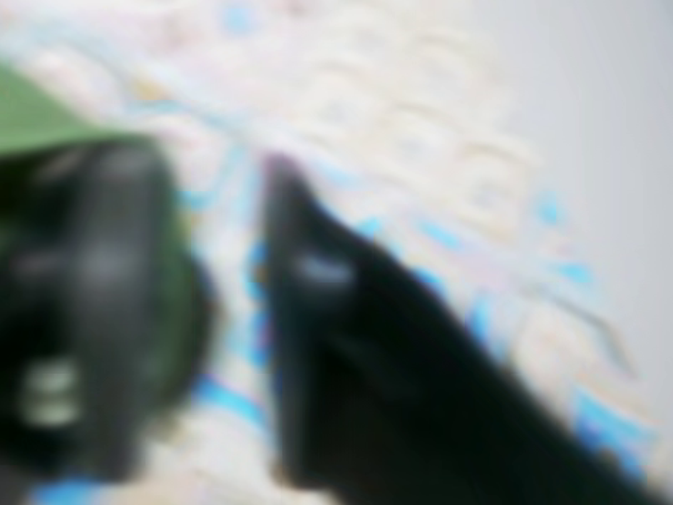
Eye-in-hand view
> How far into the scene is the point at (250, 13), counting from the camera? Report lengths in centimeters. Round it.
That's 26 cm.
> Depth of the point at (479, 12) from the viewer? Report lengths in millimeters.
Estimated at 291 mm.
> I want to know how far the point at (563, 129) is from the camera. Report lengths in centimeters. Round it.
Somewhere near 29 cm.
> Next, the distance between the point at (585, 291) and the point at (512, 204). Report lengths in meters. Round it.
roughly 0.04 m
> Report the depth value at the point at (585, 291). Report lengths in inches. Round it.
Roughly 11 in from the viewpoint.
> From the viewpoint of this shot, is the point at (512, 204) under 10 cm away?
No.
